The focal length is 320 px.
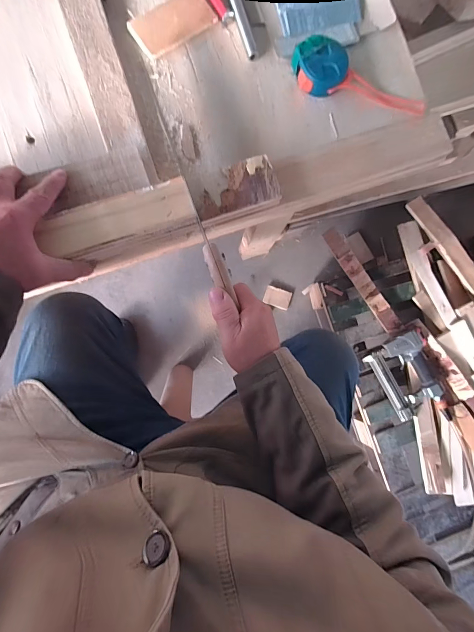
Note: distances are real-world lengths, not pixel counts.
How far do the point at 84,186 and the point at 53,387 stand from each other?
280 millimetres

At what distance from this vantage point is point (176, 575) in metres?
0.200

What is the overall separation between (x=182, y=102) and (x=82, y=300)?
0.357 m

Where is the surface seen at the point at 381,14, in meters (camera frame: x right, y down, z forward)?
(0.205, -0.429, 0.456)

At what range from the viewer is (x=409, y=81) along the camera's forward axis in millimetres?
462

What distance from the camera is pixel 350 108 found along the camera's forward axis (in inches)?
17.63

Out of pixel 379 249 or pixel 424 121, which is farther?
pixel 379 249

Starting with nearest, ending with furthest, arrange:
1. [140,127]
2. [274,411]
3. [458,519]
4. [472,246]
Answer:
[274,411]
[140,127]
[458,519]
[472,246]

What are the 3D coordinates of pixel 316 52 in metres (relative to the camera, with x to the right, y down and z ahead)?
(0.106, -0.350, 0.425)

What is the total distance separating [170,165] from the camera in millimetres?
422

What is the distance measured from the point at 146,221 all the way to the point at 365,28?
0.433m

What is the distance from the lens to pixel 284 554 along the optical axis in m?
0.228

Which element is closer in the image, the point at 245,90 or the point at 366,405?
the point at 245,90

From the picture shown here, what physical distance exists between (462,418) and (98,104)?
3.480 feet

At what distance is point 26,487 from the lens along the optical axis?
373 millimetres

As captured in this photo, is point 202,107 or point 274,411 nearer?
point 274,411

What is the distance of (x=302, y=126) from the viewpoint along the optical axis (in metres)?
0.448

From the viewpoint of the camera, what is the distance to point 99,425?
17.16 inches

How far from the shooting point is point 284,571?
22.1 centimetres

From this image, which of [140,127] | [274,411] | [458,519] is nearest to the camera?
[274,411]

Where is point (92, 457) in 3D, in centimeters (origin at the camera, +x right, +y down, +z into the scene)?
(-17.3, 17.0, 38.4)

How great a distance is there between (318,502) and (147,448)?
20.2cm

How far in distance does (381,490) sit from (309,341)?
0.280 meters
